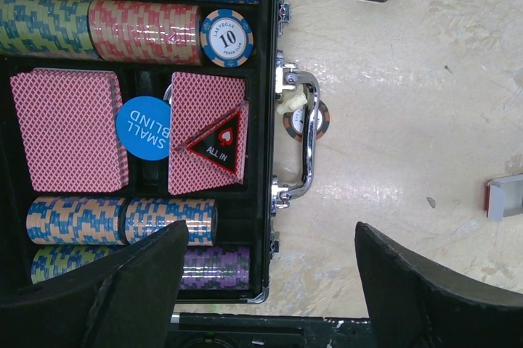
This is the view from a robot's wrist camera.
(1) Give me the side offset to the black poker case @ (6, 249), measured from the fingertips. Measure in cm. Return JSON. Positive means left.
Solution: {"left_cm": 21.2}
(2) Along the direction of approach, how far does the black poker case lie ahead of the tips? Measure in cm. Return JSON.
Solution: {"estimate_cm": 3.8}
